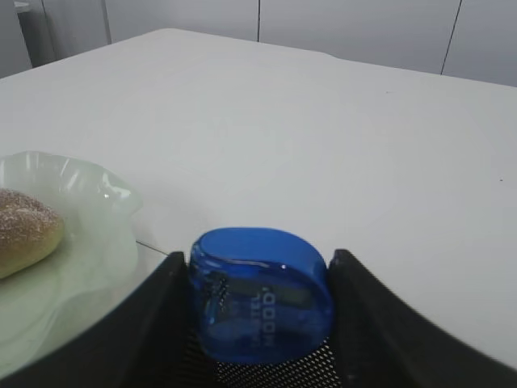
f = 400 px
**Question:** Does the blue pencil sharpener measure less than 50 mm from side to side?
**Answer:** Yes.

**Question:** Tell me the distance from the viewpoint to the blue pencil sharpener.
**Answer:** Around 105 mm.

